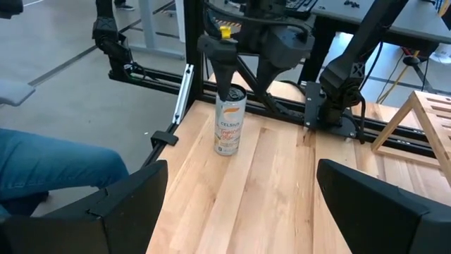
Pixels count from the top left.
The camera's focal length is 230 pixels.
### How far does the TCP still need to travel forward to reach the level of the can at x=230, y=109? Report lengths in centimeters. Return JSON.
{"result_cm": 30}

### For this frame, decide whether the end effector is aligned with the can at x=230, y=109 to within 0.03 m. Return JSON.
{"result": false}

